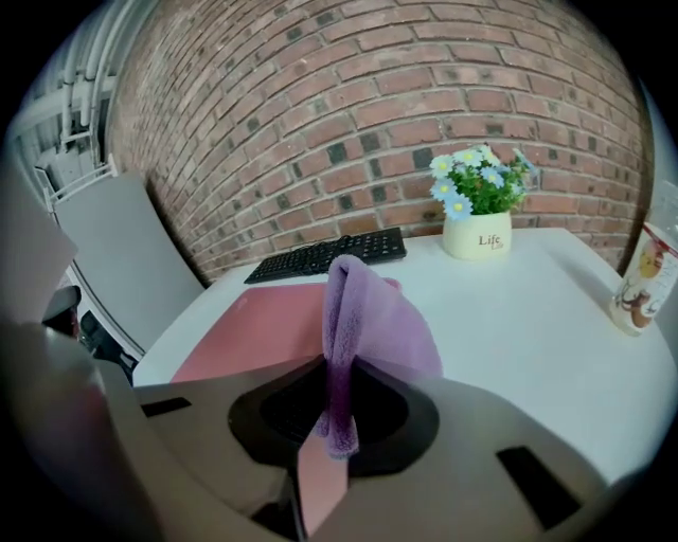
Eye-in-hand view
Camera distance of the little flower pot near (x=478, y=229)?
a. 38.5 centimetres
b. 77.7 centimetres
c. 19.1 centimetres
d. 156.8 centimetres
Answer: c
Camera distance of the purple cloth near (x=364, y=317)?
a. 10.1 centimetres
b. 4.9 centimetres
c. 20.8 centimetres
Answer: a
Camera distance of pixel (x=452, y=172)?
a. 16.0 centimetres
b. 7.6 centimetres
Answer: a
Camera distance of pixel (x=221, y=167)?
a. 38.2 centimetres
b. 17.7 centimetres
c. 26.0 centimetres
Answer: a
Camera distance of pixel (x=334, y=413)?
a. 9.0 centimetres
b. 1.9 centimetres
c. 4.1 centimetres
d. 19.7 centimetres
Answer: a
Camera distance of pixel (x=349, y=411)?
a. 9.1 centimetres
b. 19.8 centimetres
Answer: a
